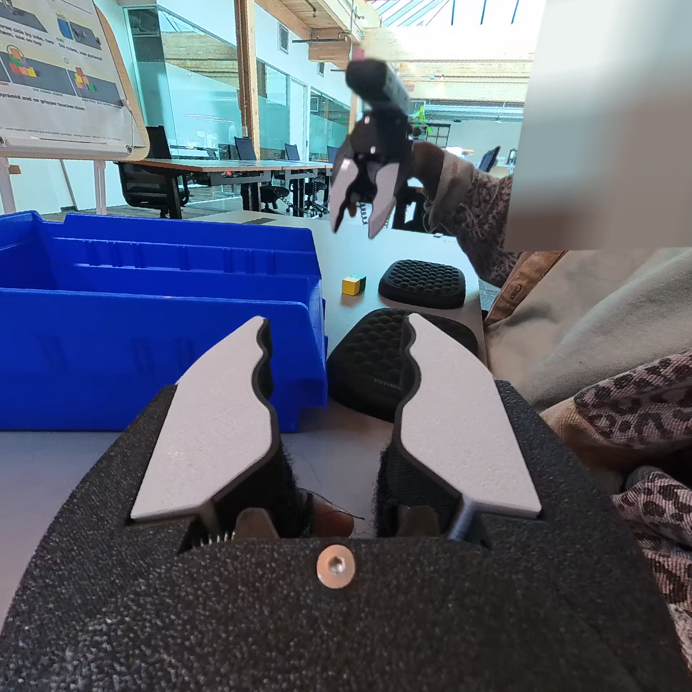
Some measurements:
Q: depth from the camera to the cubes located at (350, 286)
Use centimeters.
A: 45.6
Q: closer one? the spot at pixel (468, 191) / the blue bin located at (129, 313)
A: blue bin located at (129, 313)
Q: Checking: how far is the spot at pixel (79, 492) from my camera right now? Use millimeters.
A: 64
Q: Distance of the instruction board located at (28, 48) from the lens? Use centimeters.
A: 41.9
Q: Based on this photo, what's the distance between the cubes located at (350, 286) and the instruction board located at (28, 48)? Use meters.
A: 0.538
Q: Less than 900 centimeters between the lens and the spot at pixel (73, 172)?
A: yes
